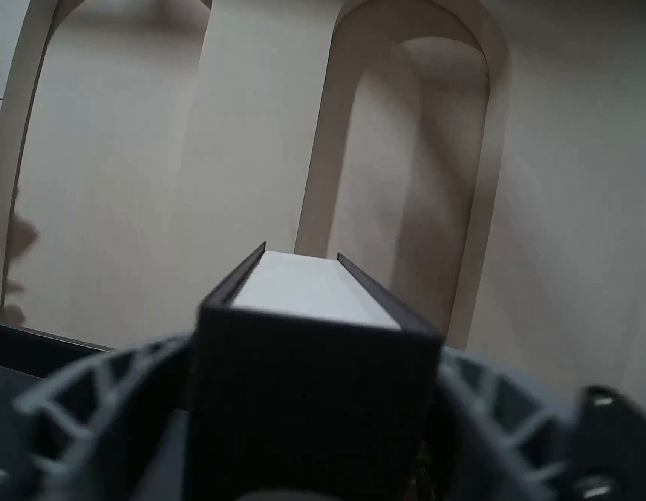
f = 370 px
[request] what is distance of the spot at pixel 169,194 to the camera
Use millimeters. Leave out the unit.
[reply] 1523
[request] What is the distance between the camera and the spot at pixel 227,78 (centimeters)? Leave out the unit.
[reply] 134.0
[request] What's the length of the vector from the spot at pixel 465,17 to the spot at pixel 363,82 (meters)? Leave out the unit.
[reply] 0.584
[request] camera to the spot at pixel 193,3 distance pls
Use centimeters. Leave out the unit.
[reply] 146.8
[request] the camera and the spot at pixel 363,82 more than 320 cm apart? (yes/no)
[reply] No.
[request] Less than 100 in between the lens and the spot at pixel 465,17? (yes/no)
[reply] Yes.
